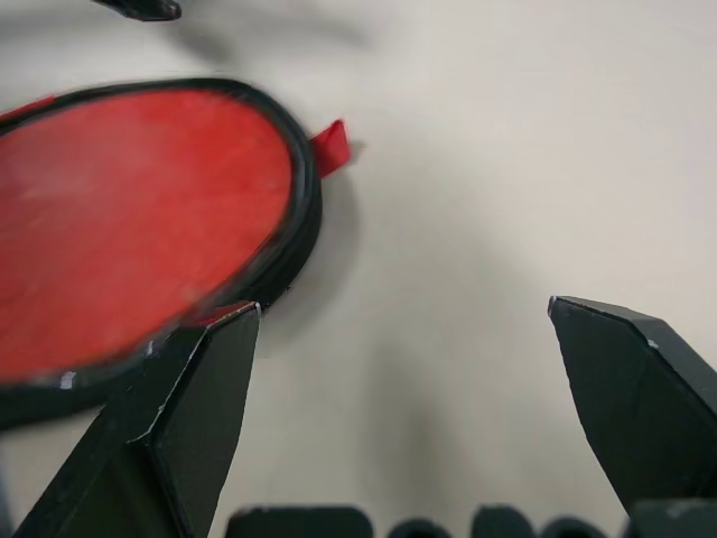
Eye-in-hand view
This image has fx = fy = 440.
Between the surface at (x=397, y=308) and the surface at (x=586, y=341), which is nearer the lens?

The surface at (x=586, y=341).

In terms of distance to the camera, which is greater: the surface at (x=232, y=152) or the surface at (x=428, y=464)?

The surface at (x=232, y=152).

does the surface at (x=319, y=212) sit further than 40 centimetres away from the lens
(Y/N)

N.

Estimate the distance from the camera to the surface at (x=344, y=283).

18.4 centimetres.

